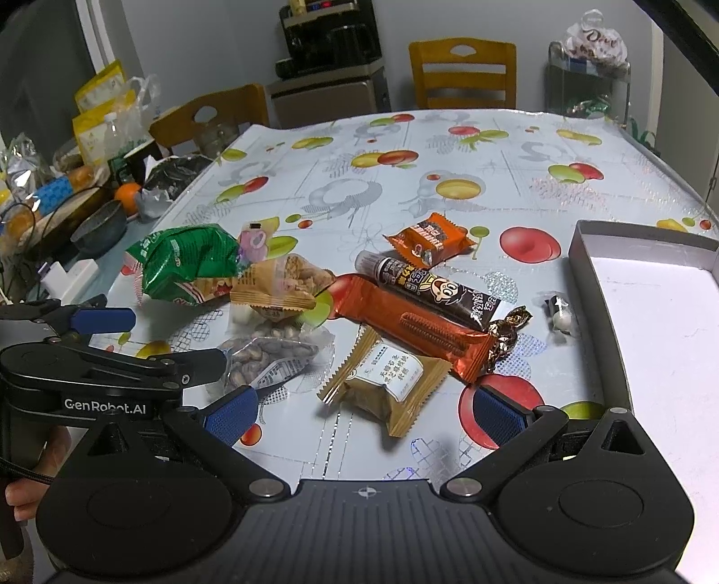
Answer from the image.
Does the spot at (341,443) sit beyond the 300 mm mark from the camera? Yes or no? no
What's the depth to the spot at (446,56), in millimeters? Around 1024 mm.
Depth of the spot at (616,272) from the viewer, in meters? Depth: 0.236 m.
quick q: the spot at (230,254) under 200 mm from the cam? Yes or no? no
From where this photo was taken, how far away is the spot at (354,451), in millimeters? Approximately 189 mm.
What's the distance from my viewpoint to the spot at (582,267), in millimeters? Somewhere near 224 mm.
